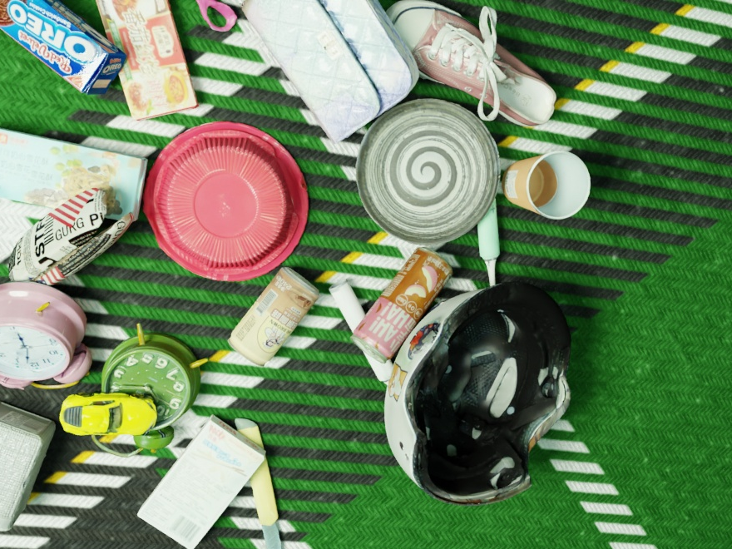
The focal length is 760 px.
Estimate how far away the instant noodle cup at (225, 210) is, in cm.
89.7
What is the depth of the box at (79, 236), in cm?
85.0
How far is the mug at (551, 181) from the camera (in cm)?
93.6
